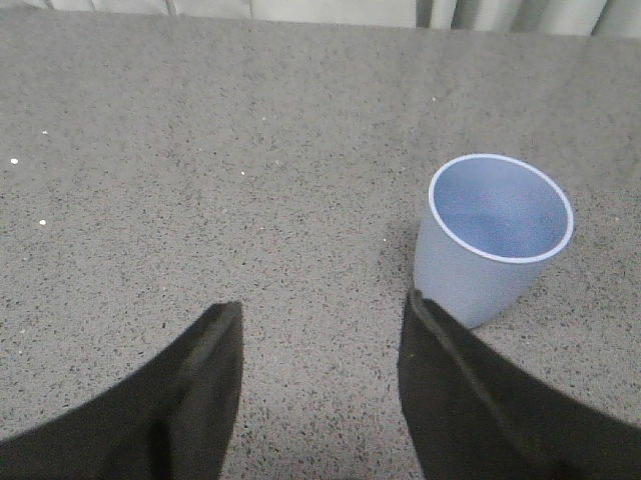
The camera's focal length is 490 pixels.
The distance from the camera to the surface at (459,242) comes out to 25cm.
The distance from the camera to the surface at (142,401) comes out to 7cm.
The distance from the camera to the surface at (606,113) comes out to 50cm.
